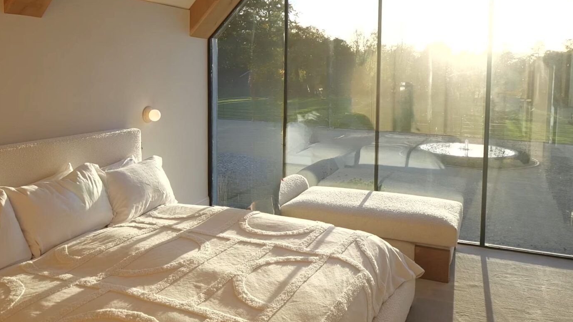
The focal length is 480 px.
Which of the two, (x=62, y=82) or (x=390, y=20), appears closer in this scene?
(x=62, y=82)

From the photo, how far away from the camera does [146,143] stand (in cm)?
437

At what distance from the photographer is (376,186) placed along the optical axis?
4745mm

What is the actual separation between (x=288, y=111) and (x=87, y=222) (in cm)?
249

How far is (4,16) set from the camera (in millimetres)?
2920

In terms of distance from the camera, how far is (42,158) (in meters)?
3.18

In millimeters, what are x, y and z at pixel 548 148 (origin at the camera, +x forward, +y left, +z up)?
(4122, -2181, 123)

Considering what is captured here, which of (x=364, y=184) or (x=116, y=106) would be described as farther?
(x=364, y=184)

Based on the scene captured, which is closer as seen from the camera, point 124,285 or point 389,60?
point 124,285

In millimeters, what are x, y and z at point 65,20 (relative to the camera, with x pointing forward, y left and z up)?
(3368, 1599, 1020)

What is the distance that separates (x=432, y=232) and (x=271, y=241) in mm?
1420

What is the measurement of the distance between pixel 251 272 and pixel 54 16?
2.29 m

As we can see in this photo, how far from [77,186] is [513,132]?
347cm

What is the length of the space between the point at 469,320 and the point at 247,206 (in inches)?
105

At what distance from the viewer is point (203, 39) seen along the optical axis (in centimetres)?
496

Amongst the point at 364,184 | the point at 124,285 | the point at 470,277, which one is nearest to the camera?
the point at 124,285

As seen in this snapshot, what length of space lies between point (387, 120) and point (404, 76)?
0.43 meters

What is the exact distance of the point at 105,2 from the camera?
12.2ft

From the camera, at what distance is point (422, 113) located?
173 inches

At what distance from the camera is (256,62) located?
498cm

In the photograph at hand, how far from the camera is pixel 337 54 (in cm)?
467

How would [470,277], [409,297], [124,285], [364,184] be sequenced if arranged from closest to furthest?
[124,285]
[409,297]
[470,277]
[364,184]

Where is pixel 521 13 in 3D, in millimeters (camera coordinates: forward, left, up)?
(3961, -1948, 1234)
